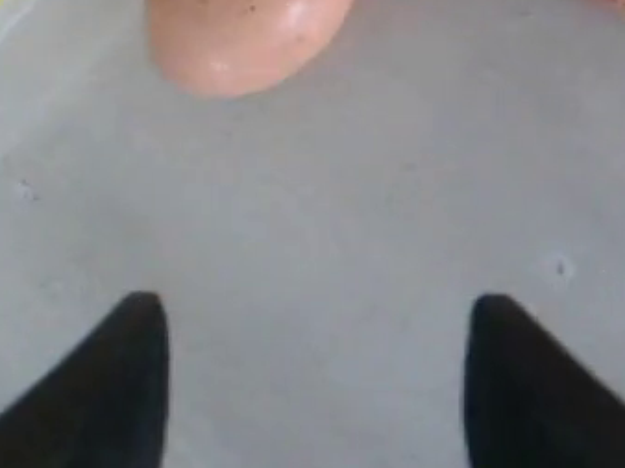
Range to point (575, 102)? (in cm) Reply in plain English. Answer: The distance between the lens and point (575, 102) is 22.7 centimetres.
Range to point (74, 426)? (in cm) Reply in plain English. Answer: The distance between the lens and point (74, 426) is 8.7 centimetres.
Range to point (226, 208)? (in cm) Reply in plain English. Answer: The distance between the lens and point (226, 208) is 25.0 centimetres.
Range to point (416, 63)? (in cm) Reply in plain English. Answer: The distance between the lens and point (416, 63) is 23.3 centimetres.
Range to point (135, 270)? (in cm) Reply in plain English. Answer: The distance between the lens and point (135, 270) is 25.8 centimetres.
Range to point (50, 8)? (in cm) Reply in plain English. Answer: The distance between the lens and point (50, 8) is 24.9 centimetres.
